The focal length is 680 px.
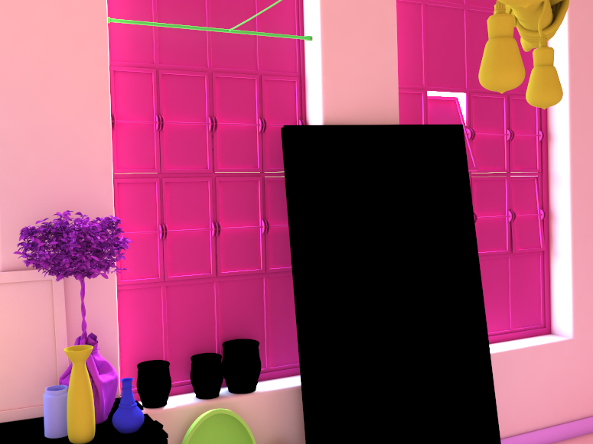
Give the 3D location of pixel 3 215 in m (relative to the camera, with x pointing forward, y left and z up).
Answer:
(3.13, 1.37, 0.03)

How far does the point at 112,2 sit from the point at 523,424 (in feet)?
12.5

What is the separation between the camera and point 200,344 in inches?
151

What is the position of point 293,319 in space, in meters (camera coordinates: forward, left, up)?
(4.13, 0.02, -0.59)

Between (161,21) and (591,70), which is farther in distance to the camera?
(591,70)

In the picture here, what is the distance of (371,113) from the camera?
4.10 m

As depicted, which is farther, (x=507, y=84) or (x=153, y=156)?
(x=153, y=156)

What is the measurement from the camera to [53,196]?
127 inches

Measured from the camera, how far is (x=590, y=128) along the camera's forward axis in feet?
16.4

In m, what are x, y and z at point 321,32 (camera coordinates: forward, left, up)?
(3.92, -0.15, 1.10)

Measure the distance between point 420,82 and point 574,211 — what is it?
1505 millimetres

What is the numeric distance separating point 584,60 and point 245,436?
11.7 feet

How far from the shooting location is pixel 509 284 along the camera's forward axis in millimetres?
4957

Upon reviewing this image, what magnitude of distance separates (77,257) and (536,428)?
138 inches

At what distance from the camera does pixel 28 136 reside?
3.18 m

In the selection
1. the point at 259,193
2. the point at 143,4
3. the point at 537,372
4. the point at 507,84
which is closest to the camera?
the point at 507,84

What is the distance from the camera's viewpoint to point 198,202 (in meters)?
3.82

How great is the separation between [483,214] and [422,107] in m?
0.90

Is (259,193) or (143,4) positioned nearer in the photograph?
(143,4)

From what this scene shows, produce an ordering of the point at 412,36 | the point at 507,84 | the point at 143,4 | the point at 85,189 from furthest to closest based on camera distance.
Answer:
the point at 412,36, the point at 143,4, the point at 85,189, the point at 507,84

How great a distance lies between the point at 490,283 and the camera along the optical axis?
4873 millimetres

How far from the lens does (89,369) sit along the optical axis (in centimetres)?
295

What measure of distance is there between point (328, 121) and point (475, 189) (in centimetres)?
140
